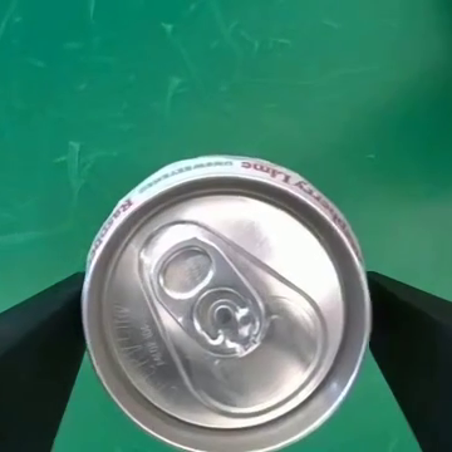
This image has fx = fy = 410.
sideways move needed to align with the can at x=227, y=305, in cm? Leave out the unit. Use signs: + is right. -0.4
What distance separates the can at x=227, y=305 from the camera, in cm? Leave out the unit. 9.0
